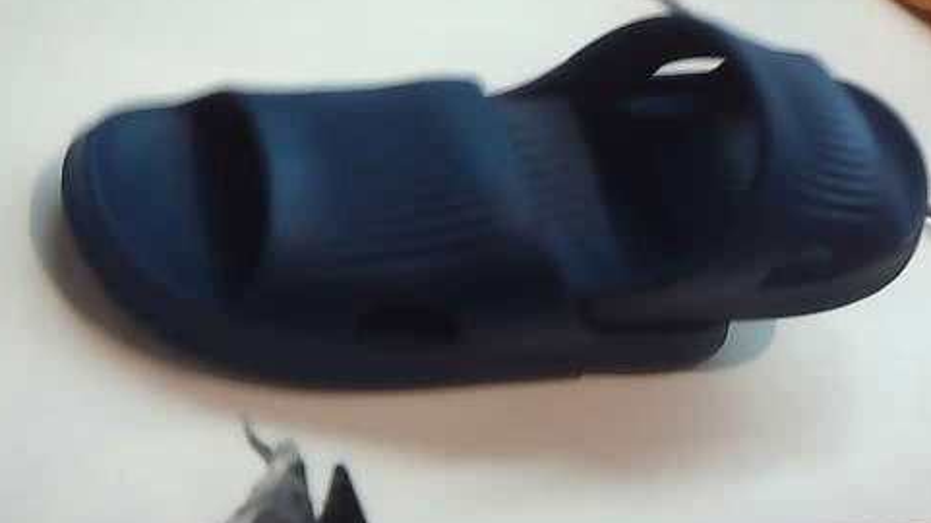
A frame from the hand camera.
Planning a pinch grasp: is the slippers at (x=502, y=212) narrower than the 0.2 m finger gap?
yes
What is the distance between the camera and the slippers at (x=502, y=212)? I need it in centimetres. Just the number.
28.9
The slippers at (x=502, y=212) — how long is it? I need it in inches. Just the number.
12.3
